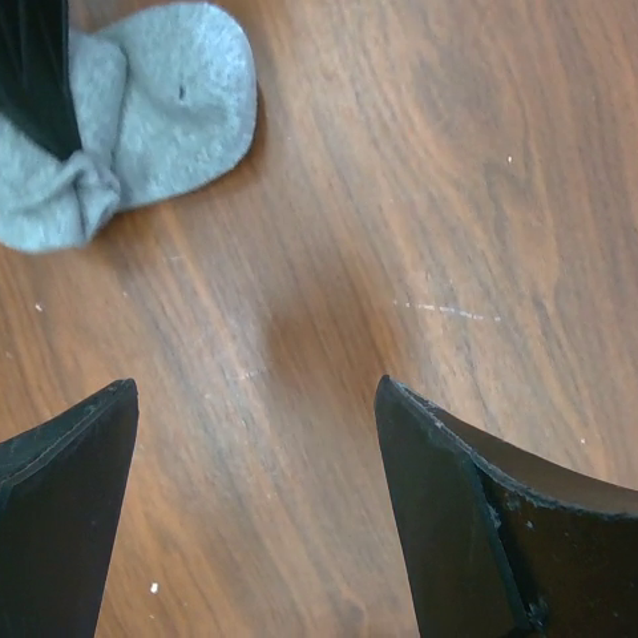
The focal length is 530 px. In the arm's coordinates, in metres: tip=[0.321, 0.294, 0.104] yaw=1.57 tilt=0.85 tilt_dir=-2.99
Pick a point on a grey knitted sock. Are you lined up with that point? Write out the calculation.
Grey knitted sock: at (164, 83)
Going straight down, the gripper lands at: (290, 358)
Gap right in the image ≈ -0.054 m
Gap up in the image ≈ 0.121 m
Image right, in the arm's axes = (cos(yaw), sin(yaw)) = (cos(1.57), sin(1.57)) = (0.001, 1.000)
Image up, in the arm's axes = (-sin(yaw), cos(yaw)) = (-1.000, 0.001)
Move = gap right · image right + gap up · image up = -0.054 · (0.001, 1.000) + 0.121 · (-1.000, 0.001) = (-0.121, -0.054) m
New position = tip + move = (0.321, 0.294) + (-0.121, -0.054) = (0.200, 0.240) m
Distance to move = √((-0.121)² + (-0.054)²) = 0.133 m
Lined up (within 0.02 m)? 0.133 ≥ 0.02, so no
